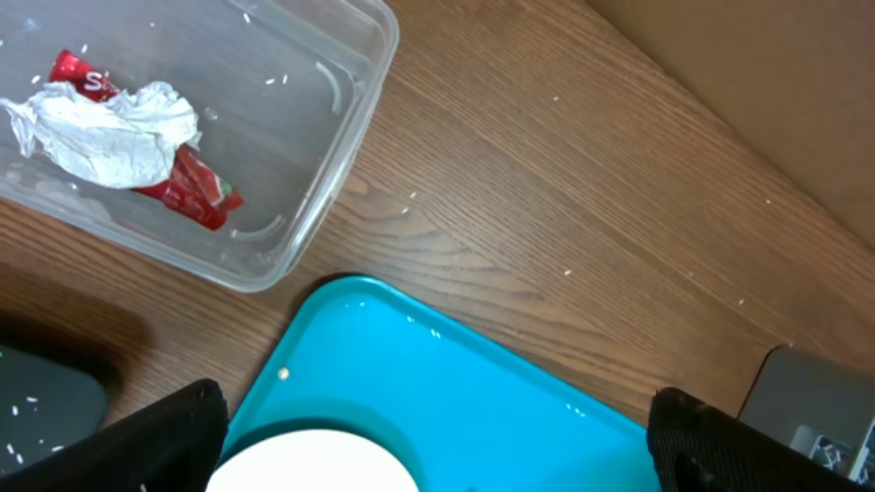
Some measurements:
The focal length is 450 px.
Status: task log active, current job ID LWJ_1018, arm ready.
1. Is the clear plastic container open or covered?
Open
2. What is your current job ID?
LWJ_1018
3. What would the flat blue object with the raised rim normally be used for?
Carrying or holding items
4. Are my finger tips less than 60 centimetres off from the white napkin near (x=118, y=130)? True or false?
True.
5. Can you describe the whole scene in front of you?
You are looking down at a brown wood-grain surface with small white bits scattered over it. A clear plastic container at the upper left holds a red wrapper and a crumpled white piece, and a blue tray with a round white object sits at the bottom. Your two dark gripper fingers reach in from the bottom edge, with dark objects partly visible at the lower left and lower right.
